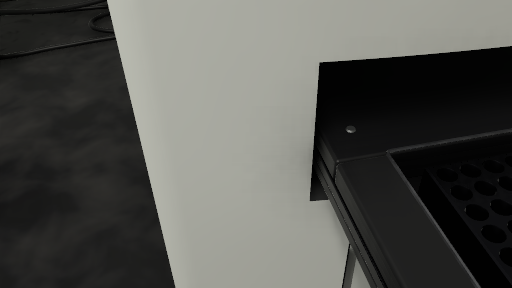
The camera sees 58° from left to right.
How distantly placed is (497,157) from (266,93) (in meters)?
0.087

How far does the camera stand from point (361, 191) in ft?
0.503

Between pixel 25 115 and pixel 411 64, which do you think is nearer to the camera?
pixel 411 64

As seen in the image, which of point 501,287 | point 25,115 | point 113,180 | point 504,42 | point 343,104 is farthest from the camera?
point 25,115

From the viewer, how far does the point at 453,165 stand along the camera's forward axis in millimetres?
166

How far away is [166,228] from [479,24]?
14.9 centimetres

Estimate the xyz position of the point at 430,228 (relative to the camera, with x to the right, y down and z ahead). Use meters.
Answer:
(0.053, 0.026, 0.141)

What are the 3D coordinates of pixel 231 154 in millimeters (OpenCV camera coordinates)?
(-10, 4, 179)

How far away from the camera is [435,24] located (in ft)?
0.496

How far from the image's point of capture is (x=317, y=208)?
0.665 feet

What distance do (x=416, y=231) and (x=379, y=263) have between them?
0.049 ft

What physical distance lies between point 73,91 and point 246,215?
0.385 m

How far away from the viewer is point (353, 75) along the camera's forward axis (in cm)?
20.9

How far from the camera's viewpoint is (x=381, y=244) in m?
0.137

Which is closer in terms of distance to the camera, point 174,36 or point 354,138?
point 174,36

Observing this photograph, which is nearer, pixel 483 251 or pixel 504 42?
pixel 483 251

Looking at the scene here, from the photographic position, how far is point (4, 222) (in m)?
0.372

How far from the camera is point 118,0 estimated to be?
14.0cm

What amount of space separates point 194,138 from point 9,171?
31.7cm

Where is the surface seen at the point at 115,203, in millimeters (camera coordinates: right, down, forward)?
(-117, 50, 385)

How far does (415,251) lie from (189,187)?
0.094 meters

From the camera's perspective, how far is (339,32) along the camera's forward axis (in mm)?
149

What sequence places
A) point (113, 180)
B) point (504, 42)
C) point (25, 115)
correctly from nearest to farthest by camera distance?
point (504, 42), point (113, 180), point (25, 115)
